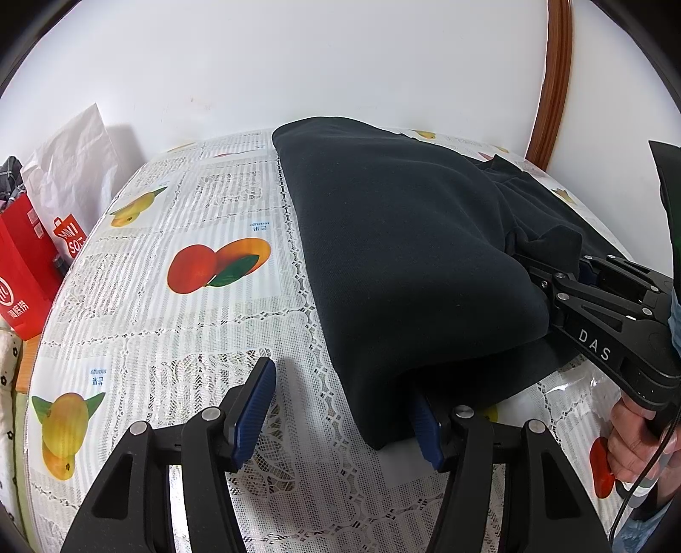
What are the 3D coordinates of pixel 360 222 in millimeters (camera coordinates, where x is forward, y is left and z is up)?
(118, -10, 33)

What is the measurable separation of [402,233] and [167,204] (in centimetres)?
25.6

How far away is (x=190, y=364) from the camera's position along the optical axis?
0.408 ft

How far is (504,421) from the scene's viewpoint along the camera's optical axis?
0.351 ft

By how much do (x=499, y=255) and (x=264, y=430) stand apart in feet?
0.45

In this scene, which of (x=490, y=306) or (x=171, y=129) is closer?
(x=490, y=306)

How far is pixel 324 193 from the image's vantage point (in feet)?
0.45

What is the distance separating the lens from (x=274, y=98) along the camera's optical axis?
0.38m

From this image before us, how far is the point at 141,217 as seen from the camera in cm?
21.5

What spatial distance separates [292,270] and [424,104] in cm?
52.1

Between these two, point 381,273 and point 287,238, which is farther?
point 287,238

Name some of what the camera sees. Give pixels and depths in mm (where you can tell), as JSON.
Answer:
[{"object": "white bag", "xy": [74, 169]}, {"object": "dark sweatshirt", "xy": [404, 255], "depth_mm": 103}]

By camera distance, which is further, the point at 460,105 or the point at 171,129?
the point at 460,105

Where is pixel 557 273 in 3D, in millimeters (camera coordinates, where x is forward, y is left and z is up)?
(117, -133, 12)

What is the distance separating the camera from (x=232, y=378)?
12.2 cm

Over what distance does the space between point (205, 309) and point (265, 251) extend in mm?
63

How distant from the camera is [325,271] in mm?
107

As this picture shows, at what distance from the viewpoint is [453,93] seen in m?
0.42
